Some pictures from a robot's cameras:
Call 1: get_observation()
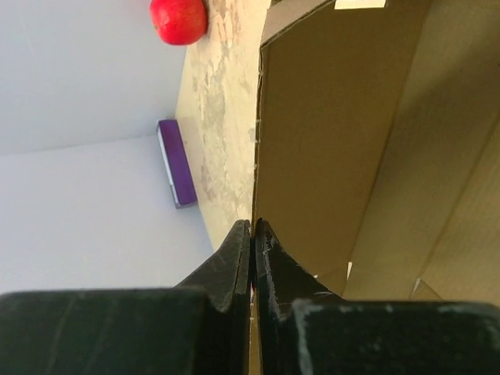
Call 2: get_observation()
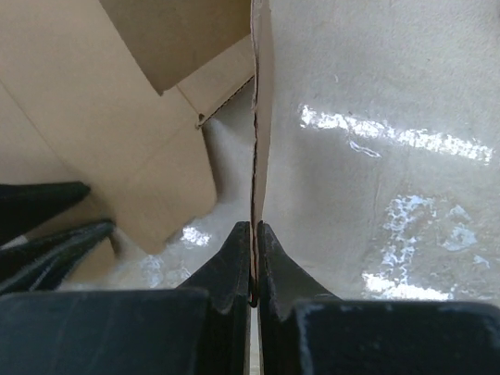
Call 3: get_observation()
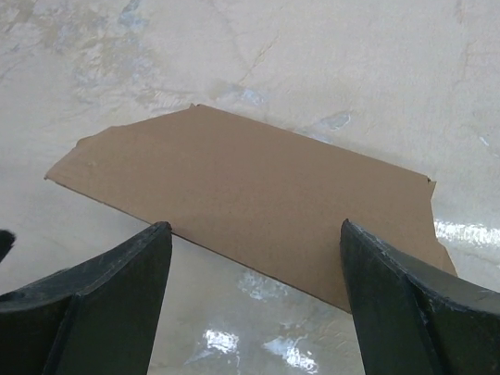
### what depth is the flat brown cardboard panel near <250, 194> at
~17.1 centimetres

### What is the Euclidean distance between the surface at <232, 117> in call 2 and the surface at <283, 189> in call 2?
~5.0 centimetres

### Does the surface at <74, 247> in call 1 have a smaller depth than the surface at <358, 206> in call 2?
No

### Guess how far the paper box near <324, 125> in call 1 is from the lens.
~17.0 centimetres

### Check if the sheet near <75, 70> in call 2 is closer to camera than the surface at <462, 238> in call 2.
No

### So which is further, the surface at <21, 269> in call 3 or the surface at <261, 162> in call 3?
The surface at <21, 269> in call 3

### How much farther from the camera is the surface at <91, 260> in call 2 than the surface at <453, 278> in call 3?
14.8 centimetres

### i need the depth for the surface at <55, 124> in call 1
~69.9 centimetres

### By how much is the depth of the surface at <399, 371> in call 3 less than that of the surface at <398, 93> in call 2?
10.1 centimetres

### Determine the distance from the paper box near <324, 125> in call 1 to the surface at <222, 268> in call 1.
~10.0 centimetres

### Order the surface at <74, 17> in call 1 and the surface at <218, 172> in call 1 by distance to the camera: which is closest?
The surface at <74, 17> in call 1

